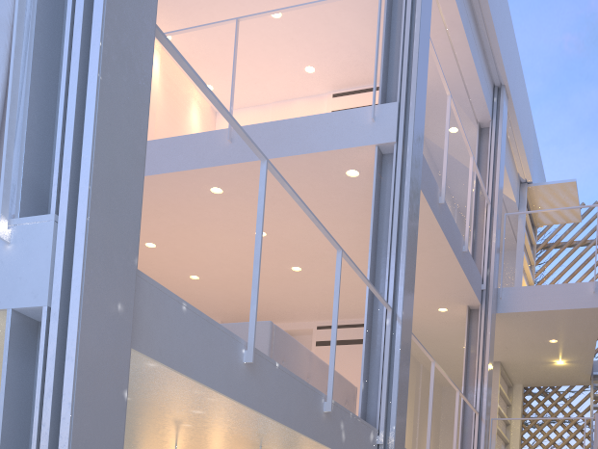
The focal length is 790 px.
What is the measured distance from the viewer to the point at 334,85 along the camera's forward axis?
5.41 meters

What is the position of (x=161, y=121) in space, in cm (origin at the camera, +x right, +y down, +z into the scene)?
(-78, -52, 514)

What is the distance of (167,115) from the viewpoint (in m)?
5.21

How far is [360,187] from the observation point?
390 centimetres

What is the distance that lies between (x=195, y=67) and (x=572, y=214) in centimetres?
332

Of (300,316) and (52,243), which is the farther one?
(300,316)

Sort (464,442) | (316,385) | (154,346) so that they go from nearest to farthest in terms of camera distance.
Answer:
(154,346), (316,385), (464,442)

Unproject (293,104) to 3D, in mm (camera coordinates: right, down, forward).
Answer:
(-28, -674, 5561)

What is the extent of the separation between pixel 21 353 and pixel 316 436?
3.97ft

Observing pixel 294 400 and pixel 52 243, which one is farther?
pixel 294 400

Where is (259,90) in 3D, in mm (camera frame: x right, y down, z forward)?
(-231, -744, 5531)

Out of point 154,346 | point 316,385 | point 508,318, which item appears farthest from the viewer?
point 508,318

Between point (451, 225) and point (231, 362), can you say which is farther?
point (451, 225)

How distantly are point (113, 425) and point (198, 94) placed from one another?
4.30 m

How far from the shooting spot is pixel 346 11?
15.9 ft

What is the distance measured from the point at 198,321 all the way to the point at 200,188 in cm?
217

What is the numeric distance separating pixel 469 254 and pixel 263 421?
2.79 m

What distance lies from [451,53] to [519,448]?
3.14 meters

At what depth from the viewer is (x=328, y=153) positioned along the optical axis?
12.1 ft

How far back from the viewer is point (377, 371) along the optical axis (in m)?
3.25

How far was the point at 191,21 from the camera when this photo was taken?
16.6ft

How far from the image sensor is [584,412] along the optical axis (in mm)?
6493

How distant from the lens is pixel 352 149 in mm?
3630
